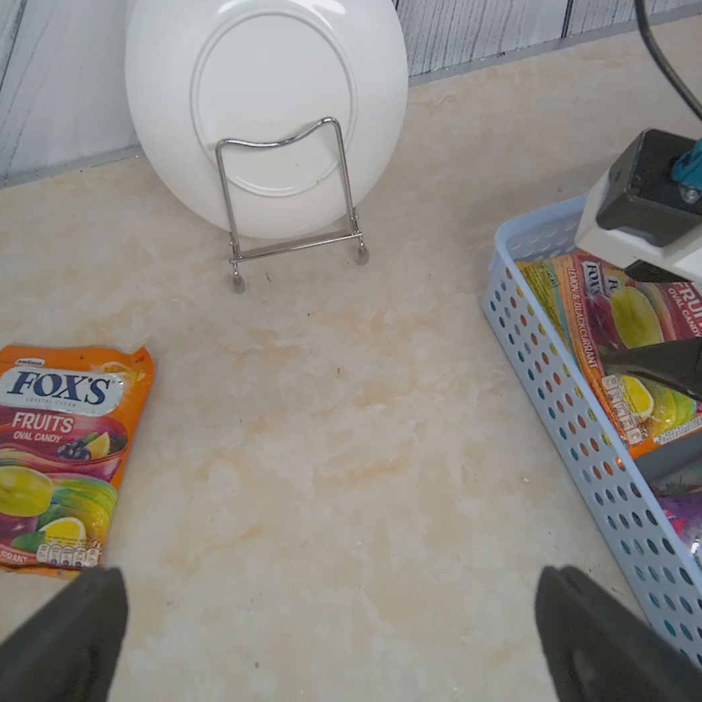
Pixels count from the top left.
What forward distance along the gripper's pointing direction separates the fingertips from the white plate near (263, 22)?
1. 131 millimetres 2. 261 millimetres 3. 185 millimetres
2

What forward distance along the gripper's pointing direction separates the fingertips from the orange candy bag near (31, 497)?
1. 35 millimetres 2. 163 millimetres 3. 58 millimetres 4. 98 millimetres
2

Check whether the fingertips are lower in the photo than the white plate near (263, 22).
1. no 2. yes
2

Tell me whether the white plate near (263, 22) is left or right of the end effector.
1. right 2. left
2

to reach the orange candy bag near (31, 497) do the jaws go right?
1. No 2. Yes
1

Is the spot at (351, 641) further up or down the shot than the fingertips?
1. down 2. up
1

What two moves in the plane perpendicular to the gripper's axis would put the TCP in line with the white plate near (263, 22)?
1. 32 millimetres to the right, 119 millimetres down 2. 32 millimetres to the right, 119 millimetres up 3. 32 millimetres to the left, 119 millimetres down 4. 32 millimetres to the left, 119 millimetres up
4

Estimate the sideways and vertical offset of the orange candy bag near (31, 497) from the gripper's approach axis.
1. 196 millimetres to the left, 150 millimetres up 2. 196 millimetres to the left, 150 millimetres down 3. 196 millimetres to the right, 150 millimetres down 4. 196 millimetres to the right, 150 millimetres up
2

